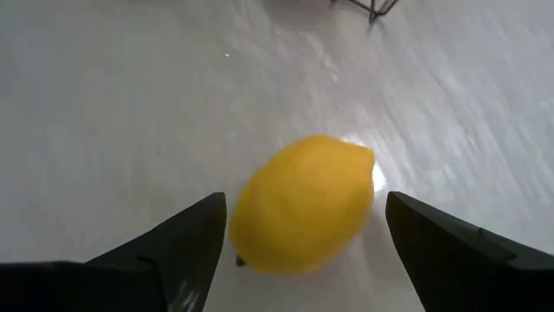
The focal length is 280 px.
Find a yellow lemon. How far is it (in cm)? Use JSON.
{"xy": [305, 202], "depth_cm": 9.6}
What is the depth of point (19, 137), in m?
0.188
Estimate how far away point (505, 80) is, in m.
0.144
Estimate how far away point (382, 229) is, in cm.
14.2
